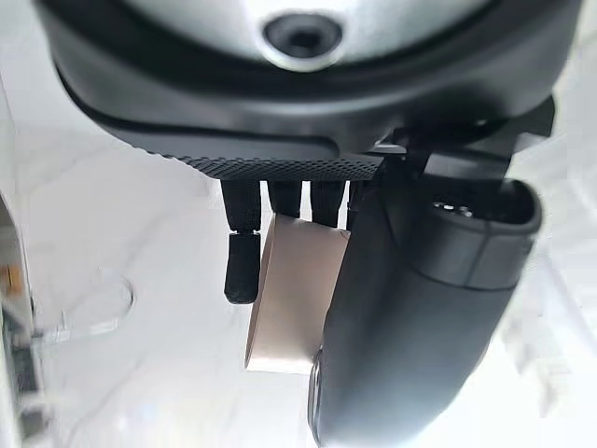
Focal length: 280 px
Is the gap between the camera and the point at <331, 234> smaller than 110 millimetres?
no
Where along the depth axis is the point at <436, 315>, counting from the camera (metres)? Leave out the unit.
0.062
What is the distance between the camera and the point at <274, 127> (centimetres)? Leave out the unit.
5.3
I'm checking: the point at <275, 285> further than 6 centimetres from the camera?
yes
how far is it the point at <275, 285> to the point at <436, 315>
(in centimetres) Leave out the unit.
8.4
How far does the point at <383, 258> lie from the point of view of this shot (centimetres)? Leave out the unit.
6.3
